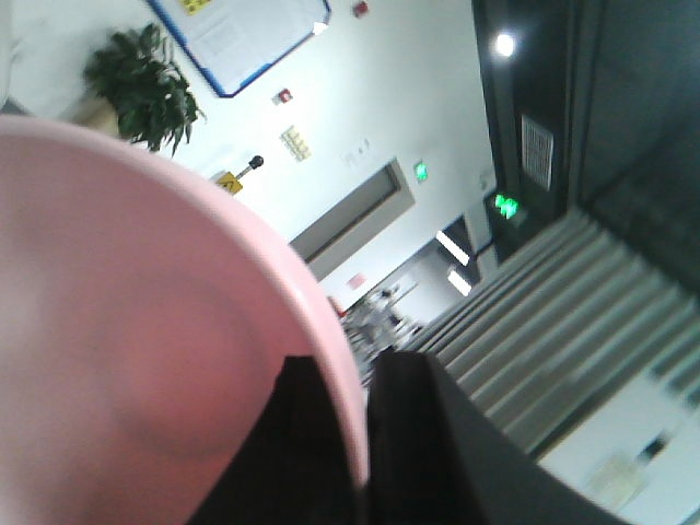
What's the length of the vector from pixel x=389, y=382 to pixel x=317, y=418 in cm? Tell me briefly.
Looks like 1.7cm.
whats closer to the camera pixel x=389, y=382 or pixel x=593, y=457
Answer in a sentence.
I'd say pixel x=389, y=382.
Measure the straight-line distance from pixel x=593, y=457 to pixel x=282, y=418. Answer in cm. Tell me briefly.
Close to 294.7cm.
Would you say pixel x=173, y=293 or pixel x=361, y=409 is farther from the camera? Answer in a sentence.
Pixel x=173, y=293 is farther.
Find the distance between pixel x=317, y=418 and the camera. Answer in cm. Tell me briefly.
Somewhere near 9.5cm.
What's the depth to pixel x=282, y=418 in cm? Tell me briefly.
9.5cm.
